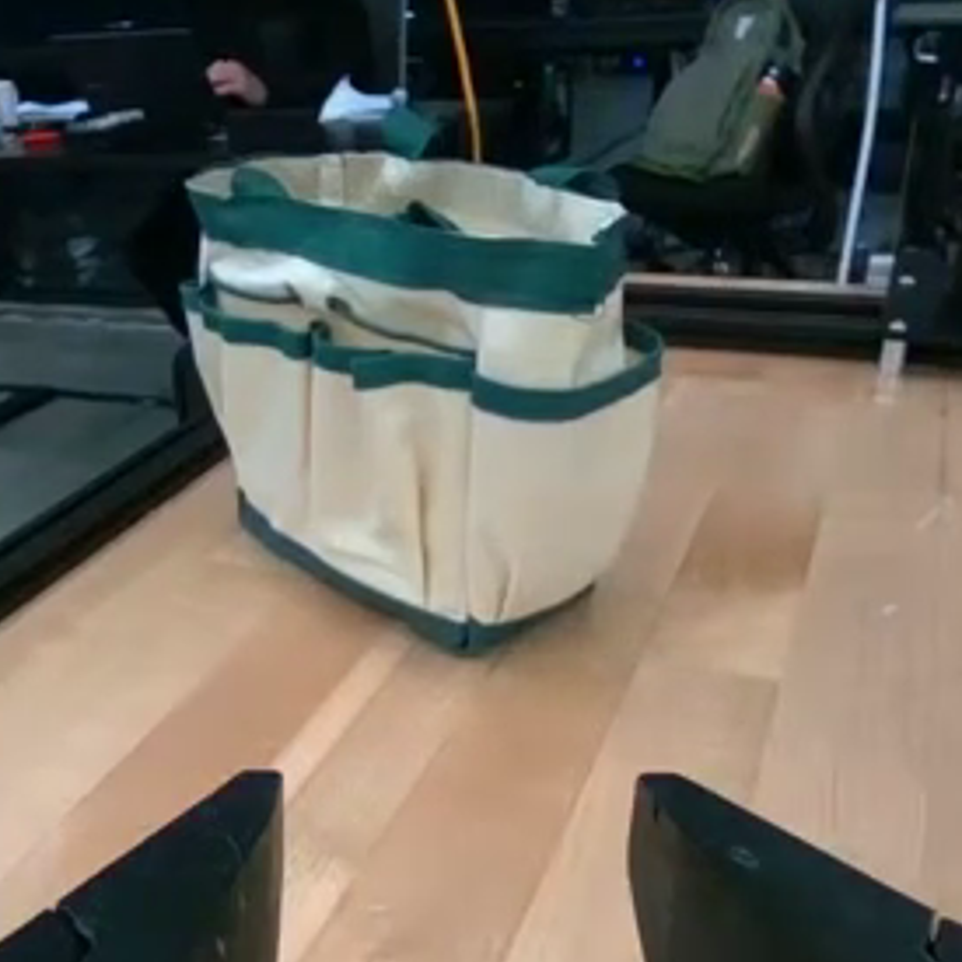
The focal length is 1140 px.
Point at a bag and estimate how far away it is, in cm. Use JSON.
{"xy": [428, 372], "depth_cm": 35.8}
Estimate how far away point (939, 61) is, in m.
1.064
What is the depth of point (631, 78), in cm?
314.4
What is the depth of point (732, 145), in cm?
248.0
